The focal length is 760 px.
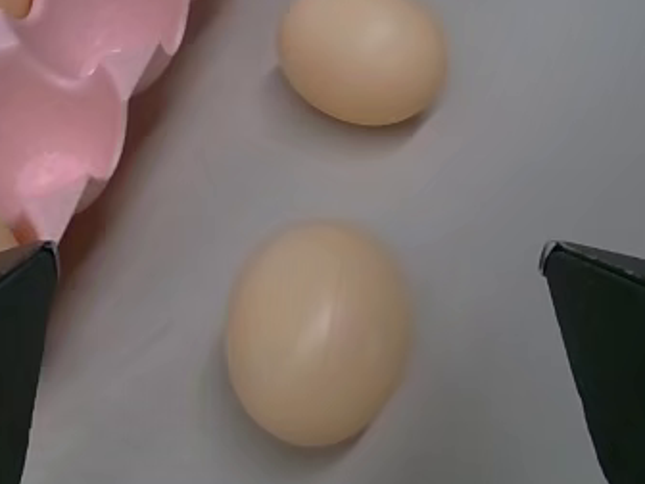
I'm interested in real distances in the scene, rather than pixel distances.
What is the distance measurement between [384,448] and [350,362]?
0.028 m

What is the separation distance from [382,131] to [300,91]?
2.6cm

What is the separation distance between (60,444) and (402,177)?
11.0 cm

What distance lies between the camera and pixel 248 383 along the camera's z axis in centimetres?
14.9

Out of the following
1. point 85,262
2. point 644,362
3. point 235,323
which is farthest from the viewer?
point 85,262

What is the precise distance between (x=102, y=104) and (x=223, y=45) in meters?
0.064

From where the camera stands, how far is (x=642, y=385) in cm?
8.6

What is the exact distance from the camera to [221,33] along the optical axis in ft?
0.799

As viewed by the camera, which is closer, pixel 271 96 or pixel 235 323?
pixel 235 323

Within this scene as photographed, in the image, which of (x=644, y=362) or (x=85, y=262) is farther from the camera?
(x=85, y=262)

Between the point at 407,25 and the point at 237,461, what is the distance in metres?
0.117

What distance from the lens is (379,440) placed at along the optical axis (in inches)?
6.52

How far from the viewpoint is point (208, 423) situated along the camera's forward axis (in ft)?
0.550

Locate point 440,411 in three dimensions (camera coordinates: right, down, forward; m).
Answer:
(0.025, 0.037, 0.169)

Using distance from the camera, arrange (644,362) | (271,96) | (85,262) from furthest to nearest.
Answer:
(271,96) > (85,262) > (644,362)

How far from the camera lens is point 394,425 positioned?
0.168 metres

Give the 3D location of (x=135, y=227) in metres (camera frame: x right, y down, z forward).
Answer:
(-0.050, -0.004, 0.199)

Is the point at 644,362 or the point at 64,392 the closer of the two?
the point at 644,362

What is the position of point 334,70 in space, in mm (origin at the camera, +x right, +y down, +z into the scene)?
(3, -45, 200)

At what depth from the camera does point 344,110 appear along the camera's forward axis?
206 mm

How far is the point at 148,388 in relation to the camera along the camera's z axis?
0.173 m

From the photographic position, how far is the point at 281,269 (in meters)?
0.152

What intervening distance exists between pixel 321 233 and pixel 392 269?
0.017 m
